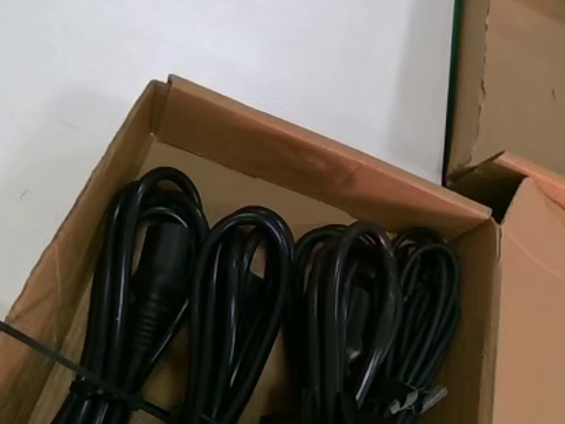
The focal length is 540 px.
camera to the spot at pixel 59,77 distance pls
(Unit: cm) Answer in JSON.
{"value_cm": 28}
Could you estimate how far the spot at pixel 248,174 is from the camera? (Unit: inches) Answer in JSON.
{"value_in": 12}
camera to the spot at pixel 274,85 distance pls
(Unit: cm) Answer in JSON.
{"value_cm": 33}
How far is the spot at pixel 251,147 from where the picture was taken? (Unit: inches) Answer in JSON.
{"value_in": 11}
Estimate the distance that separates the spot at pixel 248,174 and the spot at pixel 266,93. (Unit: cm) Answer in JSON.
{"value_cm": 6}
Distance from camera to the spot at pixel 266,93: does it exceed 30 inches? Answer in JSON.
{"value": false}
